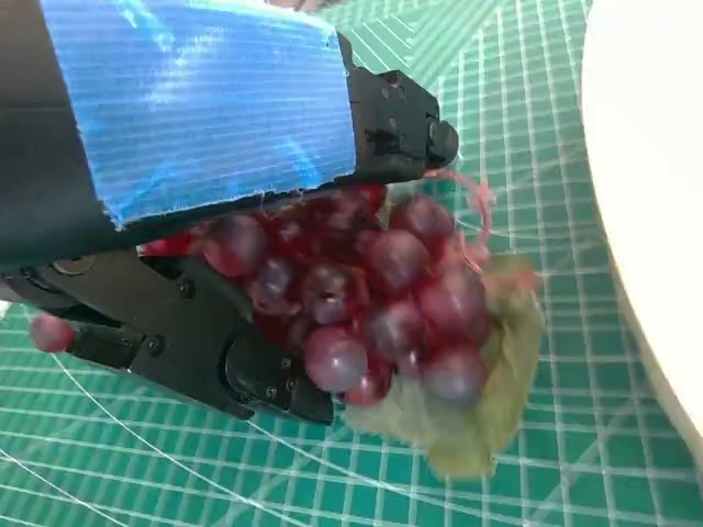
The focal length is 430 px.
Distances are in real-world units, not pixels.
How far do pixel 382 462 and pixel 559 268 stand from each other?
0.08 m

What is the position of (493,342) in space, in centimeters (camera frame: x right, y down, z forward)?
(4.1, 2.2, 12.3)

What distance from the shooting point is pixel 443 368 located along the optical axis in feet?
0.36

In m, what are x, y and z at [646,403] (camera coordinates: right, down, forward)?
(0.075, 0.035, 0.108)

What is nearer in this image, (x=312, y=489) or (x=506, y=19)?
(x=312, y=489)

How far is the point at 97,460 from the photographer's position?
16.0cm

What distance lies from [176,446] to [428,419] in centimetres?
9.2

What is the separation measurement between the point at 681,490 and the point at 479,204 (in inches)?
4.08

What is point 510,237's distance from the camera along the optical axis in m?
0.15

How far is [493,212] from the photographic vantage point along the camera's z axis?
16.0 cm

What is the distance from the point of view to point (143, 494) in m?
0.14

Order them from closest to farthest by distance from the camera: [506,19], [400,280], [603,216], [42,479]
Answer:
[603,216] → [400,280] → [42,479] → [506,19]

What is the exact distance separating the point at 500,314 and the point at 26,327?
238mm

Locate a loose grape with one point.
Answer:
(49,333)

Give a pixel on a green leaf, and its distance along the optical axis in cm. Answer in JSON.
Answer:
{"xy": [472, 417], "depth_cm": 11.6}

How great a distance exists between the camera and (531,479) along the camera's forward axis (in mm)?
108

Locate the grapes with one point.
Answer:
[385,298]

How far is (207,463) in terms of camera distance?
143 mm

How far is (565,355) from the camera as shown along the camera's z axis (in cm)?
12.2

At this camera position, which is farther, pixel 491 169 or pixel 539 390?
pixel 491 169
